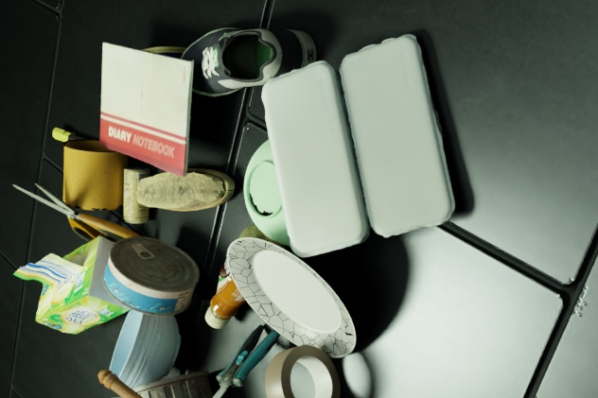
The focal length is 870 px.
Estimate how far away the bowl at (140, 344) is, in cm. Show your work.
Edge pixels: (137, 311), (137, 388)
Physical size across the line of sight ≈ 11.3 cm
Apparent size = 388 - 311 = 77 px
Depth = focal length * physical size / apparent size = 870 * 11.3 / 77 = 127.7 cm
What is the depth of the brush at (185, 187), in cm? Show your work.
Edge pixels: (136, 194), (234, 187)
Physical size across the line of sight ≈ 13.7 cm
Apparent size = sqrt((234 - 136)^2 + (194 - 187)^2) = 98 px
Depth = focal length * physical size / apparent size = 870 * 13.7 / 98 = 121.6 cm
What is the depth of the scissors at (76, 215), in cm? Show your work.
Edge pixels: (13, 184), (125, 238)
Physical size across the line of sight ≈ 18.8 cm
Apparent size = sqrt((125 - 13)^2 + (238 - 184)^2) = 124 px
Depth = focal length * physical size / apparent size = 870 * 18.8 / 124 = 131.9 cm
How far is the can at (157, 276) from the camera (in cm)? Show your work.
Edge pixels: (103, 276), (199, 276)
Physical size across the line of sight ≈ 13.5 cm
Apparent size = 199 - 103 = 96 px
Depth = focal length * physical size / apparent size = 870 * 13.5 / 96 = 122.3 cm
